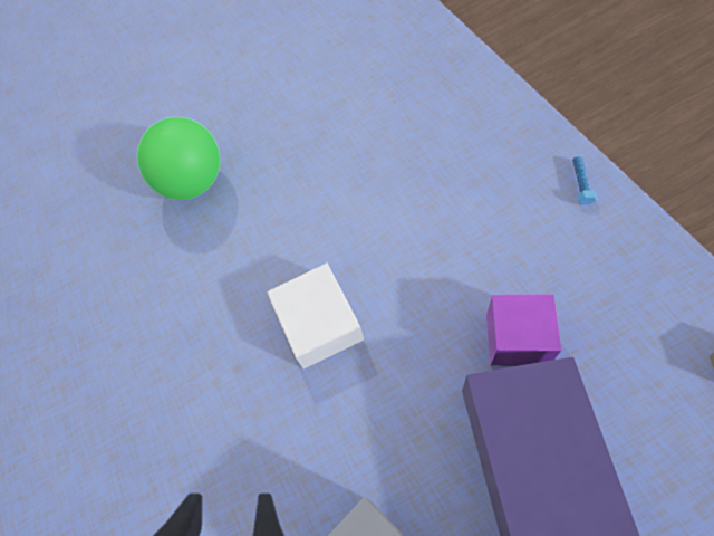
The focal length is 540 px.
the block at pixel column 315, row 316 target offset from fingertips	right by 0.02 m / up by 0.00 m / forward by 0.21 m
planar gripper move to the cube at pixel column 522, row 329	right by 0.13 m / up by 0.00 m
end effector to the bolt axial	0.24 m
